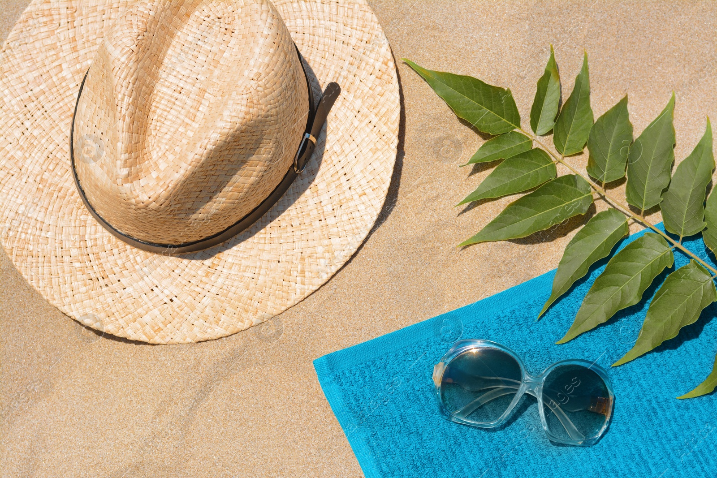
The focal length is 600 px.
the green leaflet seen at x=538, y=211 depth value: 463 millimetres
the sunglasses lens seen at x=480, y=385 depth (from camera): 478 millimetres
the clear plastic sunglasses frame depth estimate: 480 millimetres
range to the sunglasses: 479 millimetres
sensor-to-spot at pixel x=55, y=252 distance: 438 millimetres
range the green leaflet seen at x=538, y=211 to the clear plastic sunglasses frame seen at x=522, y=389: 143 millimetres
